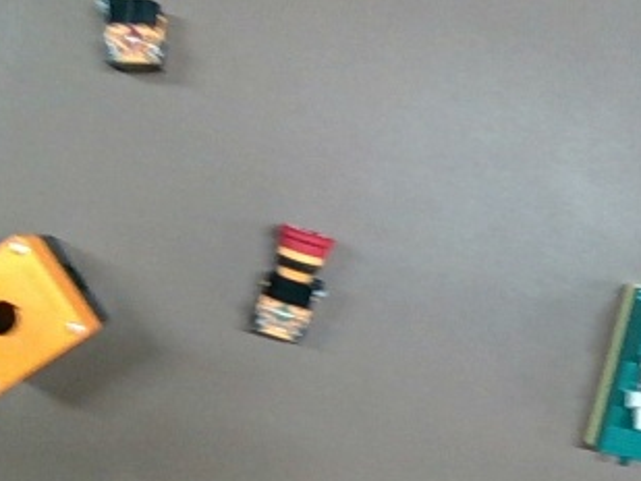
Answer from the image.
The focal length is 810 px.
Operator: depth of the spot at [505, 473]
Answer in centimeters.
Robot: 56.7 centimeters
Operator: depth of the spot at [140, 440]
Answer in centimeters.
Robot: 56.0 centimeters
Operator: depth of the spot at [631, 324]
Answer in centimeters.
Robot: 54.6 centimeters
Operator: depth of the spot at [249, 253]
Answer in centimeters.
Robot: 55.8 centimeters
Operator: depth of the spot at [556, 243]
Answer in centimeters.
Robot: 56.4 centimeters
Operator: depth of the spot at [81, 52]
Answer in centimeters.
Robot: 55.2 centimeters
